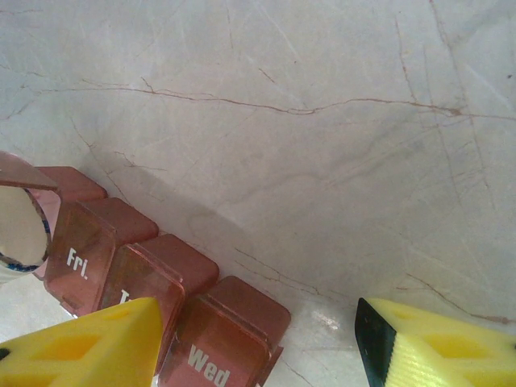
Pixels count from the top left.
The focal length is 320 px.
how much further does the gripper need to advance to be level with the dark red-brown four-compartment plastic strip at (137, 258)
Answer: 11 mm along the approach axis.
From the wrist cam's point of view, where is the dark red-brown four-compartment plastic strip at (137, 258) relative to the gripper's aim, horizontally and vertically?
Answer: 38 mm to the left and 11 mm up.
